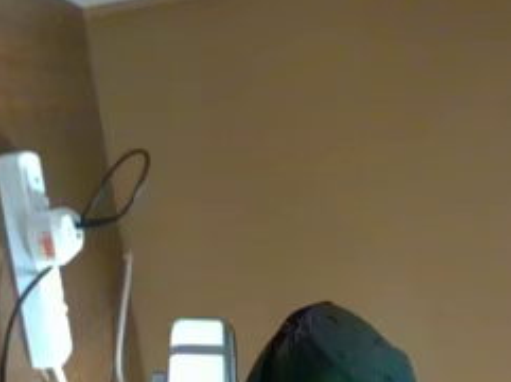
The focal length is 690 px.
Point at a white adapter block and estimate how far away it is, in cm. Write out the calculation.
Pixel: (20, 179)
Edges: (16, 154), (53, 368)
Size in the image = √((53 − 16)² + (368 − 154)²) = 217 px
True size ≈ 20.5 cm
Depth = focal length × true size ÷ size in the image = 690 × 20.5 ÷ 217 = 65.2 cm
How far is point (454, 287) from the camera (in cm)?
97.7
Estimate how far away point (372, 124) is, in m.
0.963
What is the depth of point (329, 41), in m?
0.955
